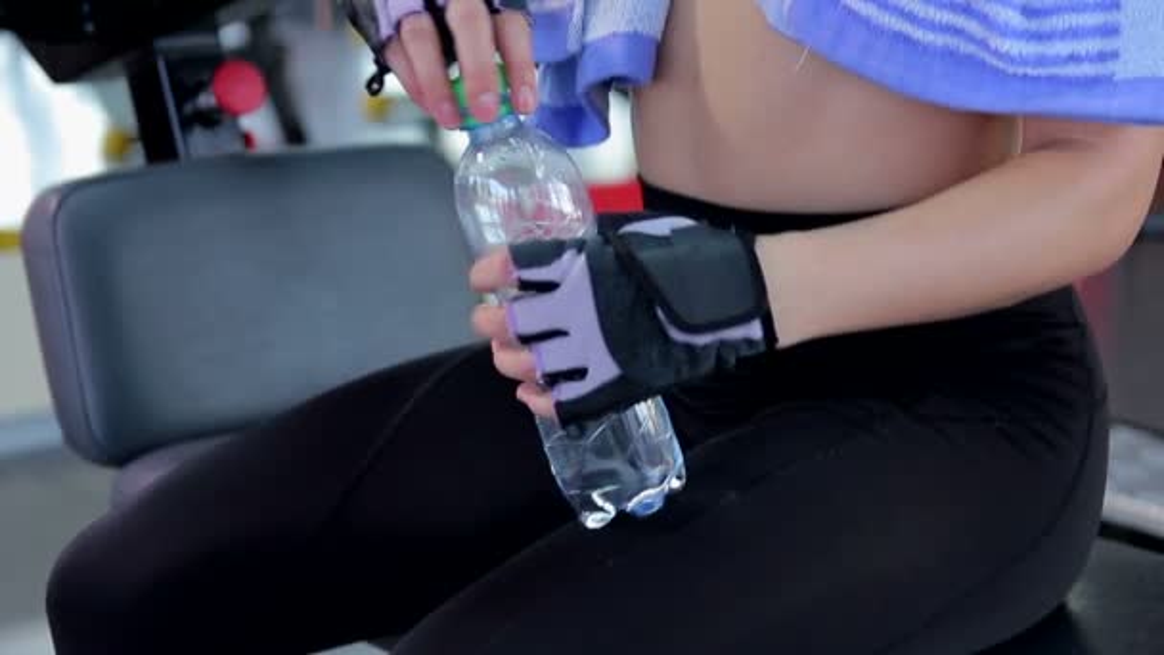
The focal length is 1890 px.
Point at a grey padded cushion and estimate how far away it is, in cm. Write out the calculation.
Position in the image: (238, 286)
Endpoints: (43, 336), (460, 232)
Size in the image = √((460 − 43)² + (336 − 232)²) = 430 px
Real size ≈ 31.2 cm
Depth = focal length × real size ÷ size in the image = 1890 × 31.2 ÷ 430 = 137.1 cm
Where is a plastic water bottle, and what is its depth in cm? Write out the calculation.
Position in the image: (561, 209)
Endpoints: (458, 83), (638, 516)
Size in the image = √((638 − 458)² + (516 − 83)²) = 469 px
Real size ≈ 24.0 cm
Depth = focal length × real size ÷ size in the image = 1890 × 24.0 ÷ 469 = 96.7 cm
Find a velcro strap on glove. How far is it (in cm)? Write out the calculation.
Position in the image: (692, 271)
Endpoints: (600, 219), (774, 330)
Size in the image = √((774 − 600)² + (330 − 219)²) = 206 px
Real size ≈ 8.3 cm
Depth = focal length × real size ÷ size in the image = 1890 × 8.3 ÷ 206 = 76.2 cm
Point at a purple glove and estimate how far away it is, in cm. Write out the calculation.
Position in the image: (636, 309)
Endpoints: (514, 334), (764, 286)
Size in the image = √((764 − 514)² + (334 − 286)²) = 255 px
Real size ≈ 10.2 cm
Depth = focal length × real size ÷ size in the image = 1890 × 10.2 ÷ 255 = 75.6 cm
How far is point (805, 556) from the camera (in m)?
0.785
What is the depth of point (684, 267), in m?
0.750
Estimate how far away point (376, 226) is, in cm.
143.9
